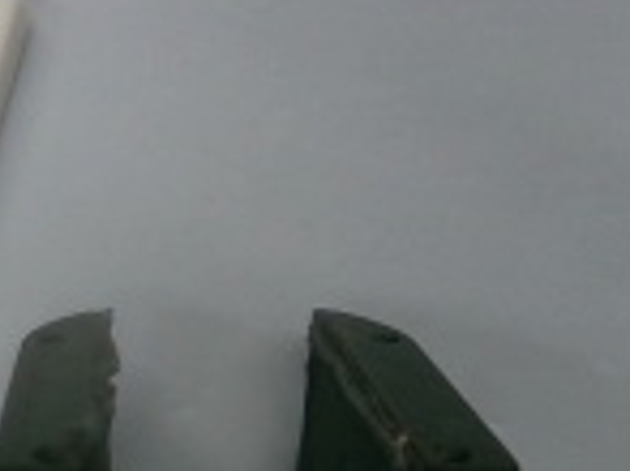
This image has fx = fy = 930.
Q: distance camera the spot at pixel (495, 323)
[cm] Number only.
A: 11.4
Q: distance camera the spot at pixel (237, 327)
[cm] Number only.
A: 11.1
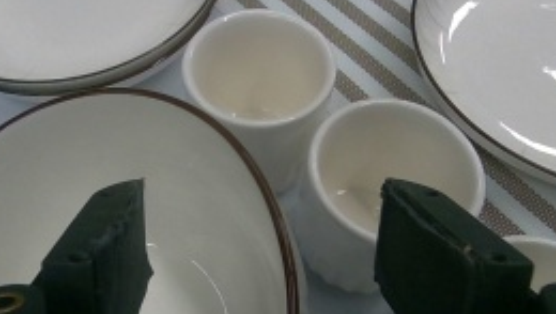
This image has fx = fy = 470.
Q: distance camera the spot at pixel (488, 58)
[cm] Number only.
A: 29.0
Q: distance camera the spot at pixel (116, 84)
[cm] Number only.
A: 23.6
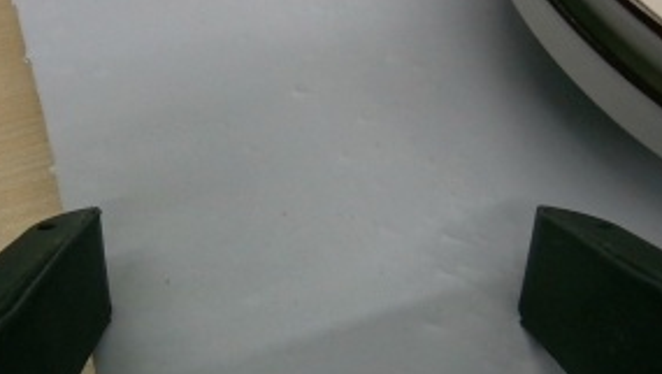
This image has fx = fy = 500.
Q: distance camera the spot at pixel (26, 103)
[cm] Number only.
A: 13.1
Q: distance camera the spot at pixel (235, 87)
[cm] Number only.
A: 11.8
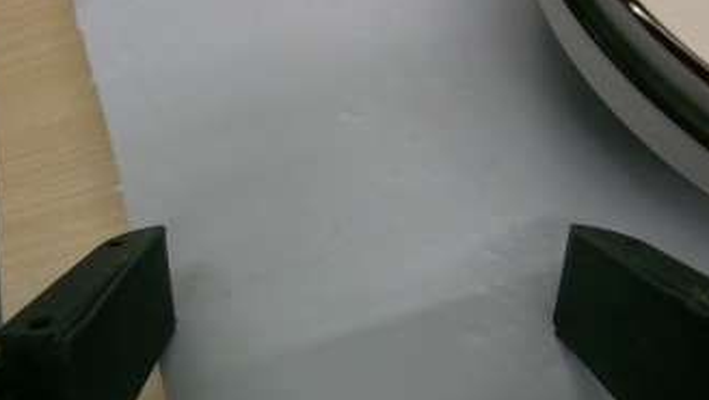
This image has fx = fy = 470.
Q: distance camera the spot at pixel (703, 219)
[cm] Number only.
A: 10.3
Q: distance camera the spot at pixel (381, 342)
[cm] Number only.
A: 9.7
